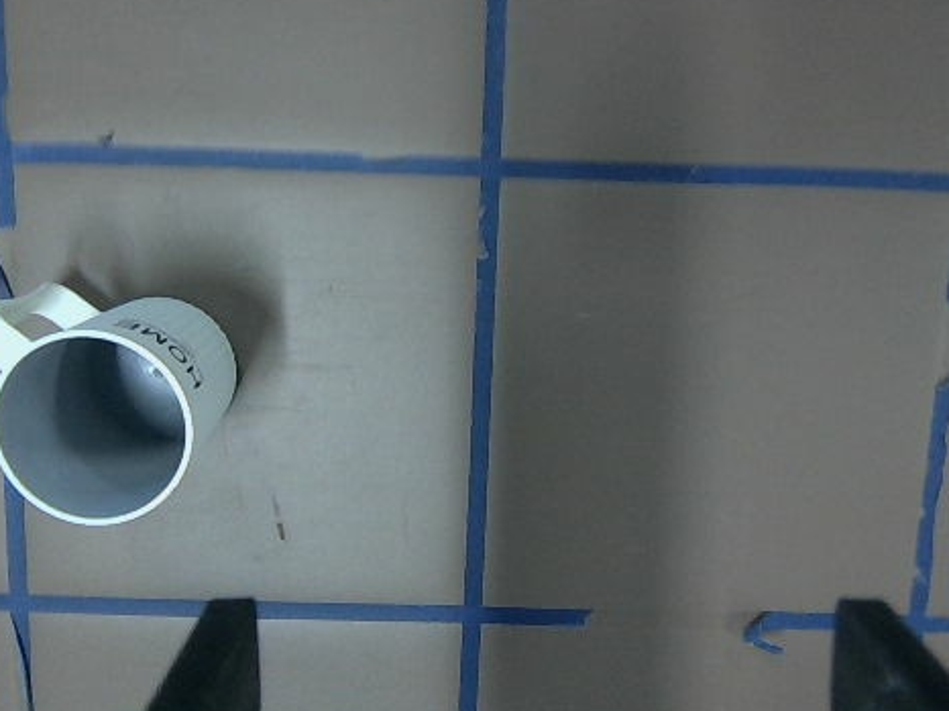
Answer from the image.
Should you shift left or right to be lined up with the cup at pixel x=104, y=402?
Left!
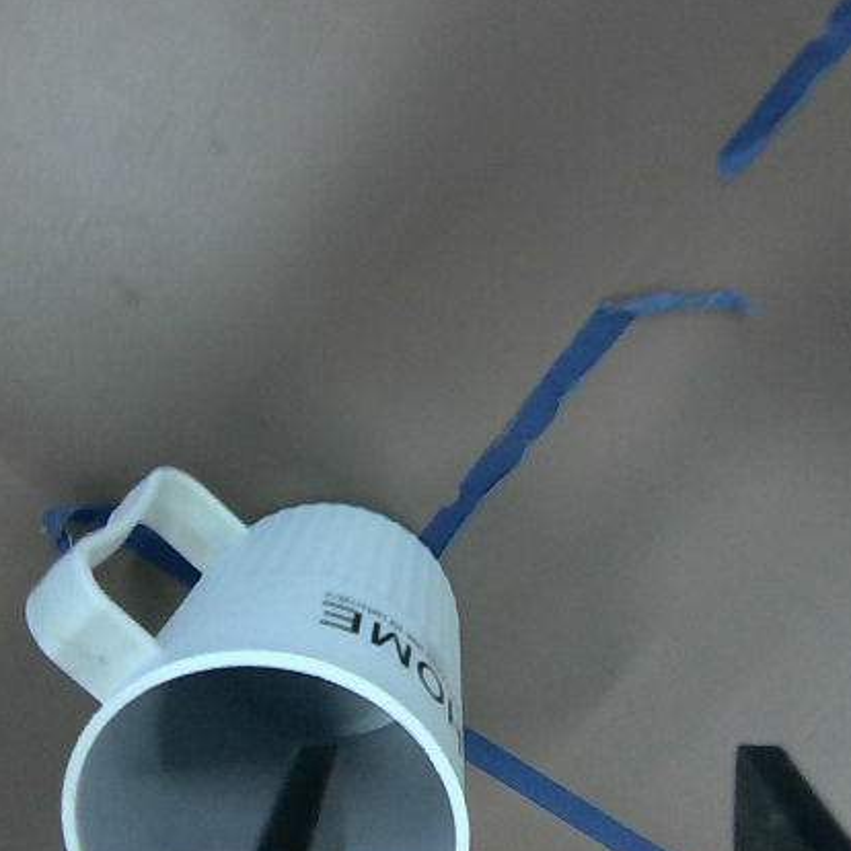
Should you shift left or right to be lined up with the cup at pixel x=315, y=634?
Left!
